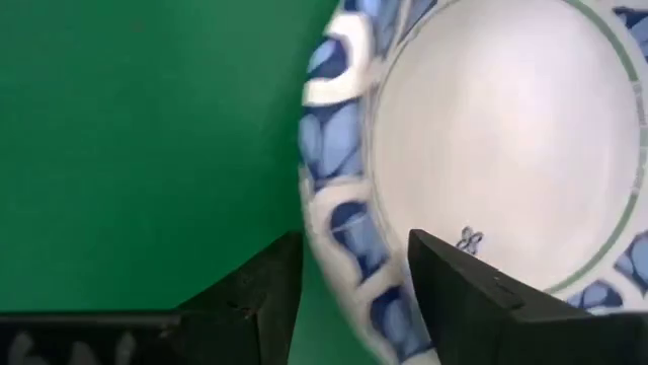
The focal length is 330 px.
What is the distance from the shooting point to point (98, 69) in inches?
4.04

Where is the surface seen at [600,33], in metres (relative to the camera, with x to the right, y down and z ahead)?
(0.110, -0.061, 0.130)

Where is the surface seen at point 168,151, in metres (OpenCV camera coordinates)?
(-0.052, -0.011, 0.108)

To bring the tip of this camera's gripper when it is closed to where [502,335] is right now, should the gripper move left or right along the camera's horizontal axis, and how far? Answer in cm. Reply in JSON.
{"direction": "right", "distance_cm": 2.2}

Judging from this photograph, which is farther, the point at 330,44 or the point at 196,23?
the point at 196,23

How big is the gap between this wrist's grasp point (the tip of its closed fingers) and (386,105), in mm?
48

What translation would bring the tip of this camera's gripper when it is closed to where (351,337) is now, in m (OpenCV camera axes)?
(0.000, 0.039, 0.017)

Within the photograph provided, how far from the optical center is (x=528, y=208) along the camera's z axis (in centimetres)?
13.6

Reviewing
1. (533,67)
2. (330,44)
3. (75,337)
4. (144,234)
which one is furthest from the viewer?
(533,67)

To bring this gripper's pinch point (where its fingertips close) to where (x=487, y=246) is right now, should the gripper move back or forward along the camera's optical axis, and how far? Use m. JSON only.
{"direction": "forward", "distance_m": 0.022}

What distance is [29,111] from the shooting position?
98 mm

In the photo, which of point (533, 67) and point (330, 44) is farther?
point (533, 67)

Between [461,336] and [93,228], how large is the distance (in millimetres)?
111

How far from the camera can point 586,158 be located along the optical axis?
141mm

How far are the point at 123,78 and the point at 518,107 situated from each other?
0.478 feet

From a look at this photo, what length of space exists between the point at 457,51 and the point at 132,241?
131 millimetres

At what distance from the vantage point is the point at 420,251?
0.093m

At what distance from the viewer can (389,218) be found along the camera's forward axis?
11.7 centimetres

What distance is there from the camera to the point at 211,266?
11.3 cm

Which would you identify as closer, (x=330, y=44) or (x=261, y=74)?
(x=330, y=44)

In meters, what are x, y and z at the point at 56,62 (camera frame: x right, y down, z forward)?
(-0.083, -0.038, 0.100)

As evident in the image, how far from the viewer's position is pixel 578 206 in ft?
0.464

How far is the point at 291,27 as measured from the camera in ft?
0.383

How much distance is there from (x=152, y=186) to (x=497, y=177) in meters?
0.129

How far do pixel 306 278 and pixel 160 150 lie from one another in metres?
0.067

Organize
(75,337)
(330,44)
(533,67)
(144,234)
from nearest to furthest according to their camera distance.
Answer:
(75,337)
(330,44)
(144,234)
(533,67)

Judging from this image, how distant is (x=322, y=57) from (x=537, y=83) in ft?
0.332
